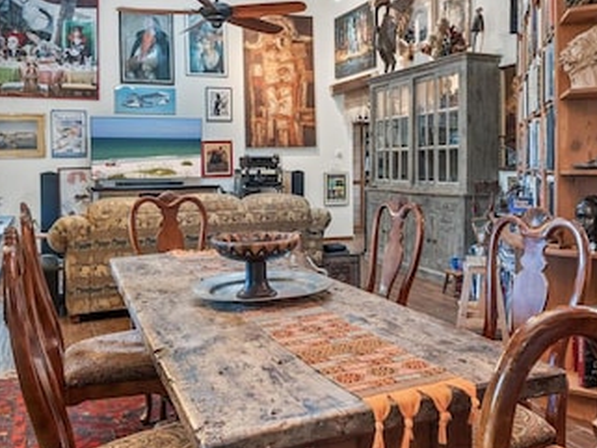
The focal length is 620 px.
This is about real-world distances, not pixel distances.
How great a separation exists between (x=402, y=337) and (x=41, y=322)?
108 centimetres

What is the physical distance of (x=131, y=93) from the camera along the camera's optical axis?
27.1 ft

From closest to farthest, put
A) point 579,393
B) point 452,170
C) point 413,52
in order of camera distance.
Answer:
point 579,393 → point 452,170 → point 413,52

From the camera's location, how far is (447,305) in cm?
484

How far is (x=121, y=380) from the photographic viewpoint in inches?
83.5

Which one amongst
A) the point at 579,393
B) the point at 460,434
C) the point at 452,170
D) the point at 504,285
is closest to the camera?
the point at 460,434

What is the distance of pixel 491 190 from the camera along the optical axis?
17.9ft

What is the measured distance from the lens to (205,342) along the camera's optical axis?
61.5 inches

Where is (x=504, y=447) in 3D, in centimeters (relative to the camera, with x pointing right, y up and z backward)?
(22, -23, -66)

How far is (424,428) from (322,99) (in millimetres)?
8124

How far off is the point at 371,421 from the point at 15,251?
78 cm

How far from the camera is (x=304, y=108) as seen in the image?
904 centimetres

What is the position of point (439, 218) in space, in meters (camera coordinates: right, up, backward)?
(1.34, 0.06, -5.83)

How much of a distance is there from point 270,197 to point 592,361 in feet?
9.21

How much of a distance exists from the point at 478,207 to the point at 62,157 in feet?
17.4

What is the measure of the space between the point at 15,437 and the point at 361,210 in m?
6.37

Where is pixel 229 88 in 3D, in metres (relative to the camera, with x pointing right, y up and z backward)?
(-0.97, 1.95, -8.73)

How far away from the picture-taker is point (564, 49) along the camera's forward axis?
2.93 metres

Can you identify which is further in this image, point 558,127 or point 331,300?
point 558,127

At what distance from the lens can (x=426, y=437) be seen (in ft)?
4.50

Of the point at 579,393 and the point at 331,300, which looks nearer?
the point at 331,300

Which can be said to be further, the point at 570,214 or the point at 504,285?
the point at 504,285

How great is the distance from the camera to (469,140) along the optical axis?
213 inches
